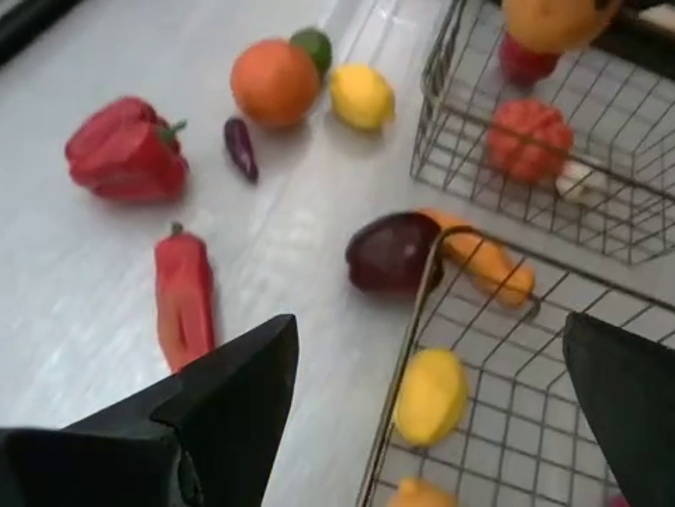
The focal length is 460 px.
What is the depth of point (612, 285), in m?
0.277
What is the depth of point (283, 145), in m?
0.420
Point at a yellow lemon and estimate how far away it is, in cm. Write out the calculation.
Pixel: (362, 92)
Edge pixels: (362, 65), (362, 128)
Size in the image = 128 - 65 = 63 px
Actual size ~ 5.7 cm
Distance = focal length * actual size / size in the image = 460 * 5.7 / 63 = 41.6 cm
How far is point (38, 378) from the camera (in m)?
0.292
